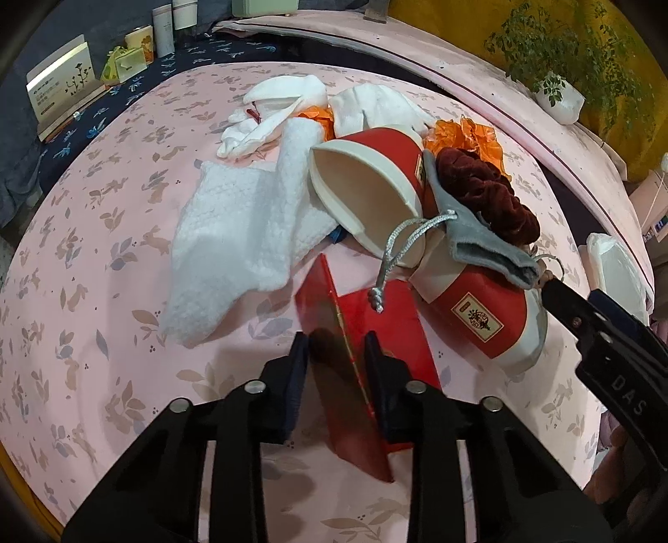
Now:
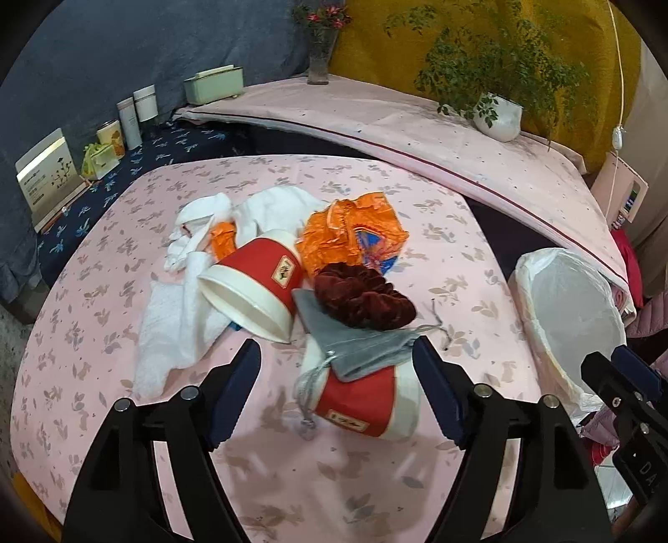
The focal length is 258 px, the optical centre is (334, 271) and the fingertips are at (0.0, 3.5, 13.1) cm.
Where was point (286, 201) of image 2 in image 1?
[397, 102]
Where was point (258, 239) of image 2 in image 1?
[381, 128]
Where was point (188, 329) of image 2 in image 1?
[282, 227]
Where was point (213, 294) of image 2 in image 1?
[324, 179]
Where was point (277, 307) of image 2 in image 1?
[416, 205]
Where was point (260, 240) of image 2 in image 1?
[386, 129]
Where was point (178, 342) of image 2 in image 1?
[252, 250]
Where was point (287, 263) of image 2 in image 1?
[421, 163]
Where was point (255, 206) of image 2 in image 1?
[365, 96]
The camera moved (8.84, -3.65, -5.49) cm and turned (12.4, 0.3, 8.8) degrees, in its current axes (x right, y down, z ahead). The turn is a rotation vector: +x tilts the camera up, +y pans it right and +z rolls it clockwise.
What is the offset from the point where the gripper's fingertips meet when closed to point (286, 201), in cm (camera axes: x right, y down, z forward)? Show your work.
In image 1: (397, 102)
Lens distortion: too large to triangulate
Estimated depth ≈ 27.6 cm
Right of the camera ≈ -5.4 cm
Down from the camera ≈ -7.8 cm
From the fingertips = (right, down, depth) - fingertips = (-5.4, -7.8, 27.6) - (0.0, 3.5, 13.1) = (-5.4, -11.3, 14.5) cm
Between the fingers? no
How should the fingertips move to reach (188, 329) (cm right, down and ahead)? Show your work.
In image 1: (282, 227)
Lens distortion: too large to triangulate
Estimated depth ≈ 17.5 cm
Right of the camera ≈ -11.5 cm
Down from the camera ≈ 4.6 cm
From the fingertips = (right, down, depth) - fingertips = (-11.5, 4.6, 17.5) - (0.0, 3.5, 13.1) = (-11.5, 1.1, 4.4) cm
Between the fingers? no
